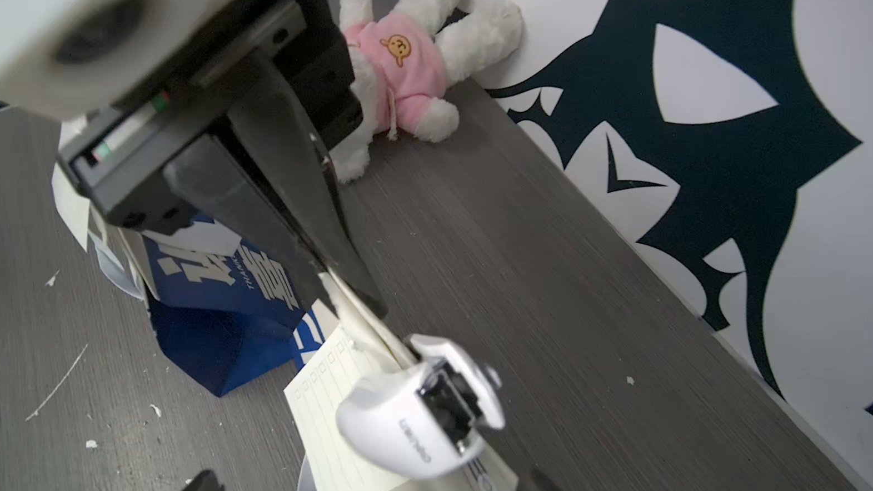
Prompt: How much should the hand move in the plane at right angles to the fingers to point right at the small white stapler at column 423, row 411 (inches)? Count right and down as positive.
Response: 0.4, -0.9

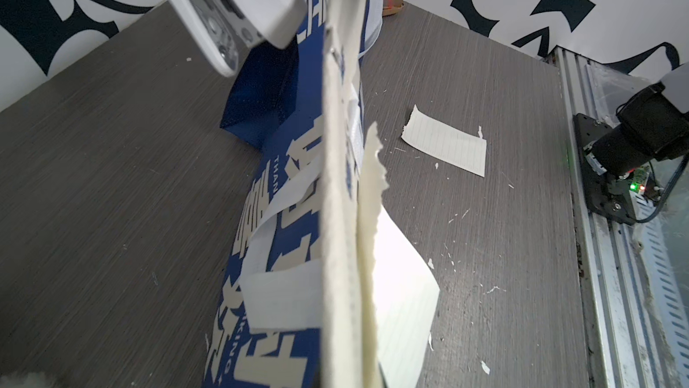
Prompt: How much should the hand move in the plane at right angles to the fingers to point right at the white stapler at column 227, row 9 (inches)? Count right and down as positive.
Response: -1.6, -3.5

